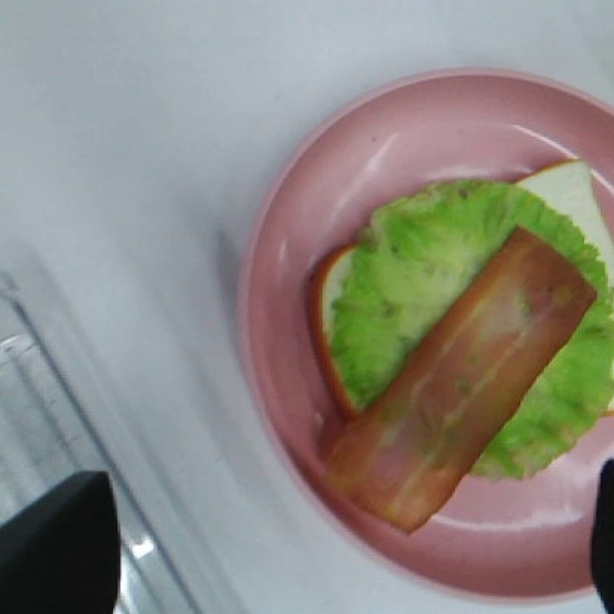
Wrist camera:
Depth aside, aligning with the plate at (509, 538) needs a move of 6 cm to the right and 11 cm down.
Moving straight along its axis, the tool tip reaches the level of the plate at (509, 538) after 14 cm.
